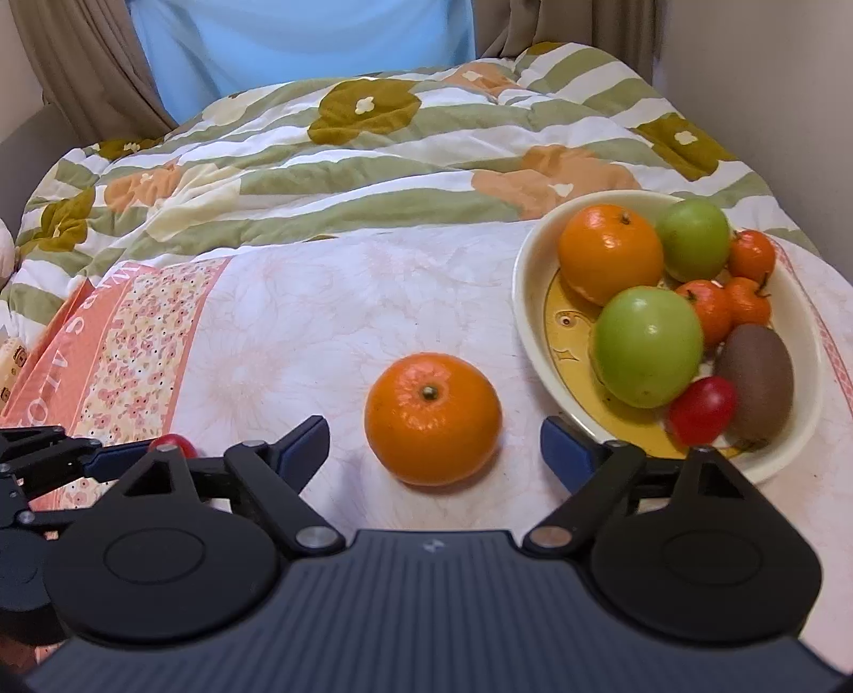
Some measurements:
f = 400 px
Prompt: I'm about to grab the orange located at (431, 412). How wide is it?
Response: 5.6 cm

